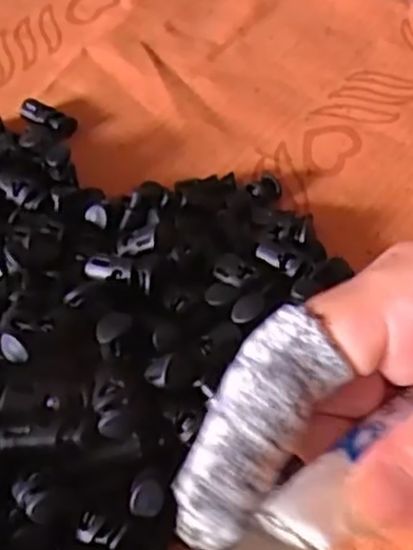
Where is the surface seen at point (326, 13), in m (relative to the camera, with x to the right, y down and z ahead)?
(0.070, -0.153, 0.428)

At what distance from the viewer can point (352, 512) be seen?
0.153 m

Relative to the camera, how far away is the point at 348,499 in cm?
15.5

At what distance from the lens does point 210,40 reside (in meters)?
0.420

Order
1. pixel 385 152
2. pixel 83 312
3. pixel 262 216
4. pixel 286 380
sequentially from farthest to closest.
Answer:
pixel 385 152 → pixel 262 216 → pixel 83 312 → pixel 286 380

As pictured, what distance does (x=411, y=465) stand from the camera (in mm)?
156

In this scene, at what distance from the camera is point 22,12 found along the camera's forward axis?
44.6 centimetres

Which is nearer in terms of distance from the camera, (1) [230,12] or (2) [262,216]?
(2) [262,216]

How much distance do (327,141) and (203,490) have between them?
0.776 feet

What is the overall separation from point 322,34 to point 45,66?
0.152 meters

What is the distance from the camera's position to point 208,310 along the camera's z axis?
0.278 meters

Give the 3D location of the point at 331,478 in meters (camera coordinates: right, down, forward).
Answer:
(0.028, 0.046, 0.169)

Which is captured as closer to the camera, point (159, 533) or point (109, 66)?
point (159, 533)

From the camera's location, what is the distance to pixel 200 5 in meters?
0.436

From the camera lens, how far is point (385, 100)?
0.383 metres

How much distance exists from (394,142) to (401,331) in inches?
8.35

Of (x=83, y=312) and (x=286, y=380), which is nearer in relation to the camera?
(x=286, y=380)

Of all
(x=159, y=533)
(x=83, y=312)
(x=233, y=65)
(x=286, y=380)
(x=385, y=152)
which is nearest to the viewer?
(x=286, y=380)

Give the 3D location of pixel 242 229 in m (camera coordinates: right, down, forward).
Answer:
(0.016, -0.020, 0.326)

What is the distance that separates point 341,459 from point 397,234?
17.3cm

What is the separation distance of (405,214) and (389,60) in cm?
11.7

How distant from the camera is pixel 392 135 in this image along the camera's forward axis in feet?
1.203
